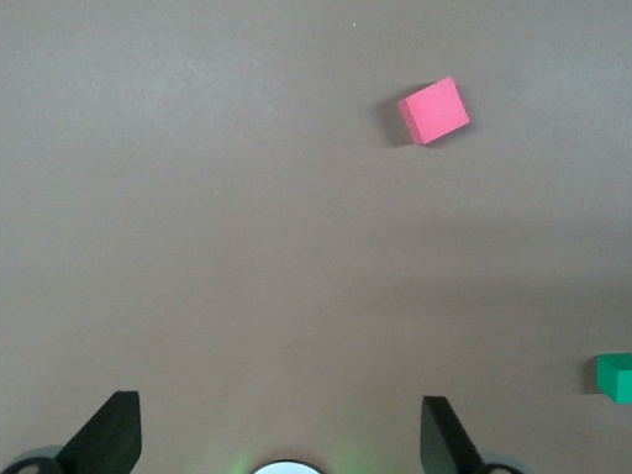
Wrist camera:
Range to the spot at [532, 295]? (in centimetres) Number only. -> 67.4
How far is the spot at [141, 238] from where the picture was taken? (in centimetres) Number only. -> 66.8
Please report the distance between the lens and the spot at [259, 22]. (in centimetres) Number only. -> 60.8
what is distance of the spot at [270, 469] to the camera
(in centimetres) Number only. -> 72.6
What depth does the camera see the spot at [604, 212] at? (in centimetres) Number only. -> 64.9
